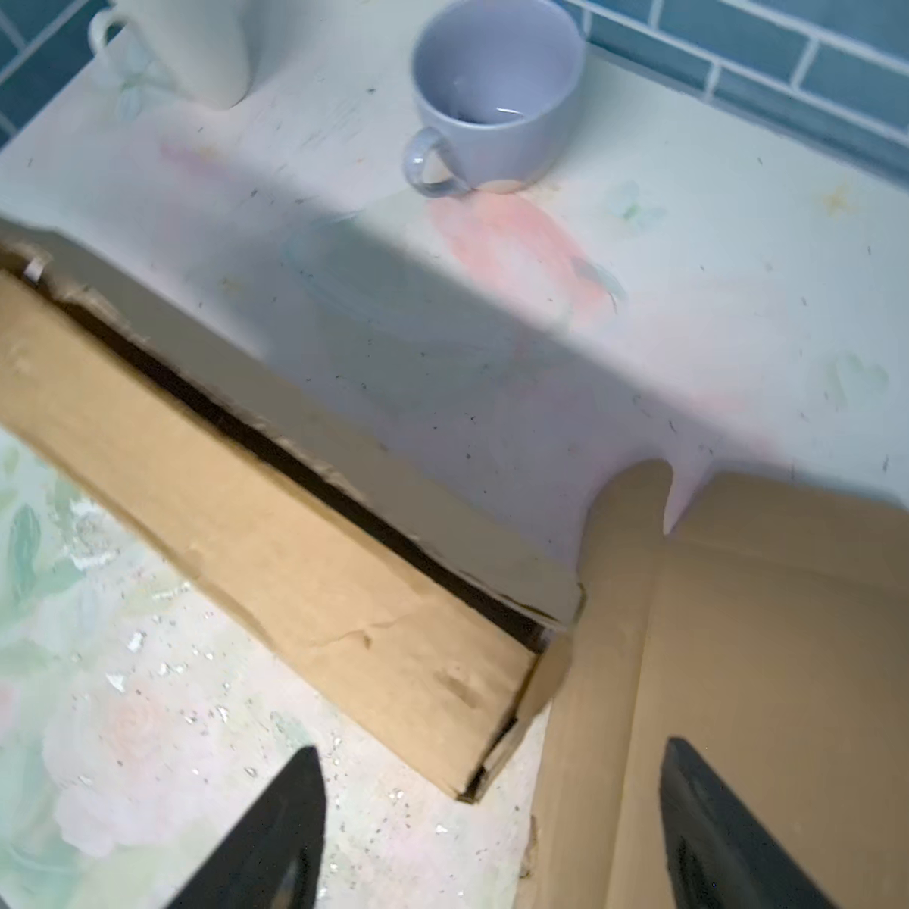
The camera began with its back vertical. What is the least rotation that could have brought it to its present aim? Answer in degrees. 69°
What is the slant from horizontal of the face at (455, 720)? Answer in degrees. 14°
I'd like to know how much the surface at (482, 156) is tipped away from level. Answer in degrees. 81°
